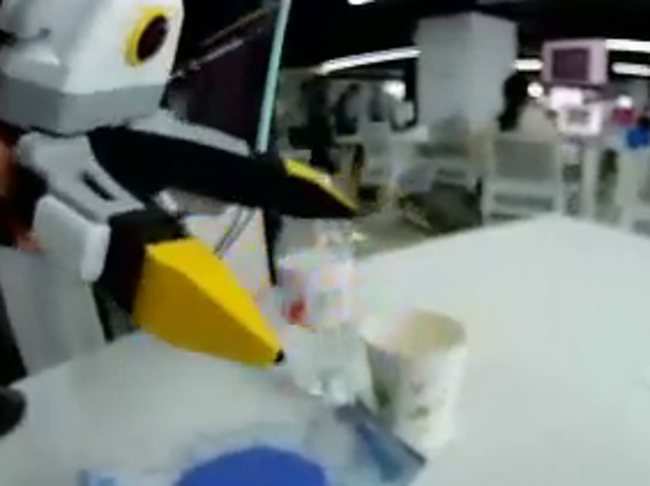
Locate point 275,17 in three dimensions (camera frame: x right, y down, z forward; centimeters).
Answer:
(-7.1, -29.9, 59.0)

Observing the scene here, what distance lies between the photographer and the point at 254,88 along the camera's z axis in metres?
0.62

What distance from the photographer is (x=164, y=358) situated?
493mm

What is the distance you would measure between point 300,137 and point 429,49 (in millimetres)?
1736

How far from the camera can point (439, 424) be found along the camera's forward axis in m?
0.31

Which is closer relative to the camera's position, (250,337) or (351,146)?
(250,337)

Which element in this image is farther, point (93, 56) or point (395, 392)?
point (395, 392)

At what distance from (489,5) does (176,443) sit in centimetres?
588.8

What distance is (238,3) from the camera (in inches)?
184.78

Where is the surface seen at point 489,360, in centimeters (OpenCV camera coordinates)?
(15.3, 10.6, 42.5)

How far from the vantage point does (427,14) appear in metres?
5.14

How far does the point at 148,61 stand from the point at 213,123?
0.58 m

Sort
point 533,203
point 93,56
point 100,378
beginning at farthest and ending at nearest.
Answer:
point 533,203
point 100,378
point 93,56

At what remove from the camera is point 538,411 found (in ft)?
1.12

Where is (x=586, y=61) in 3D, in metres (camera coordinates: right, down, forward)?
(1.734, -1.401, 2.942)

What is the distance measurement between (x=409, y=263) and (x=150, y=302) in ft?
1.98

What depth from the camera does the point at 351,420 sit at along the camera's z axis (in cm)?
32.7

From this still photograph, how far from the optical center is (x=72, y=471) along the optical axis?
31.7 centimetres

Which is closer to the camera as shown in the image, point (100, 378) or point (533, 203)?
point (100, 378)

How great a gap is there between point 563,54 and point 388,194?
5.896 ft

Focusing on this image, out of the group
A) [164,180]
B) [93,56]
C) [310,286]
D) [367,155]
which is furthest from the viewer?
[367,155]

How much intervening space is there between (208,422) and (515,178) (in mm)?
2434

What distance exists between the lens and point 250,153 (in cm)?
23.1
